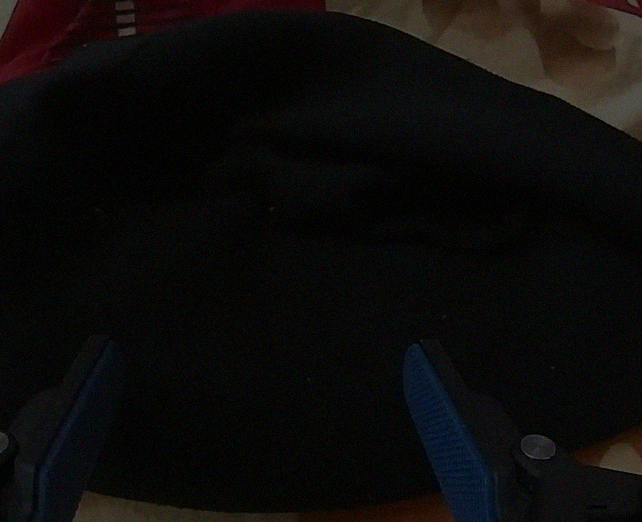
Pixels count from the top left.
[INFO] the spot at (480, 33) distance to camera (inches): 11.0
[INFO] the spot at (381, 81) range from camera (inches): 9.0
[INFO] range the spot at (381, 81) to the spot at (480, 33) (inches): 4.1
